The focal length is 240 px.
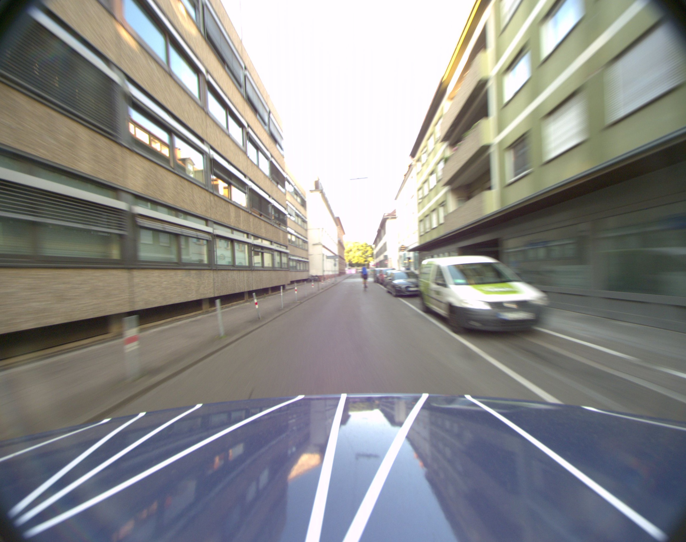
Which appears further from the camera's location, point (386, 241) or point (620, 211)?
point (386, 241)

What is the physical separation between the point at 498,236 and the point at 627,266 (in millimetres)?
3672

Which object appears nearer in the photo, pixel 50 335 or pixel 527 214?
pixel 50 335

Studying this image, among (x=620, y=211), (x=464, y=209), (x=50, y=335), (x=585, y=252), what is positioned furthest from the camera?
(x=464, y=209)

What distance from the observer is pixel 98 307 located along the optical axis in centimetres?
531

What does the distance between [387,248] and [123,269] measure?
4582cm

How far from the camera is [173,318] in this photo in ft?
25.9

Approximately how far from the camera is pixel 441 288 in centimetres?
601

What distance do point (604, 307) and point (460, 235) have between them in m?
6.36

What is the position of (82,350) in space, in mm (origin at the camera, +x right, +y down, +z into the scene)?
(-5743, 1687, 5288)

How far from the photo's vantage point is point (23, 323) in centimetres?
414

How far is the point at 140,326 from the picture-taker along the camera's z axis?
671 cm

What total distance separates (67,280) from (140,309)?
1767 millimetres

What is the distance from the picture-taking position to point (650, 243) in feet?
15.4

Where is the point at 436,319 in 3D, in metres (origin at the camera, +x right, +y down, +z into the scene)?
(2.94, 1.45, 7.68)

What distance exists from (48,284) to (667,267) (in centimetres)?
1149

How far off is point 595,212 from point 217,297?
39.4 ft

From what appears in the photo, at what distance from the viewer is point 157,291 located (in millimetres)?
6841

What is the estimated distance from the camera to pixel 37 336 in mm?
4306

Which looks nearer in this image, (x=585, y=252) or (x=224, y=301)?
(x=585, y=252)

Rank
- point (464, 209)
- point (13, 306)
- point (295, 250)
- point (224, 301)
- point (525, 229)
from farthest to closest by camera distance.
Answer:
point (295, 250) → point (464, 209) → point (224, 301) → point (525, 229) → point (13, 306)

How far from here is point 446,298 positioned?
5.84m

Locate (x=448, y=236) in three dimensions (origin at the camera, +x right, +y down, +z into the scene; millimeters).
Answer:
(5378, -1929, 12402)
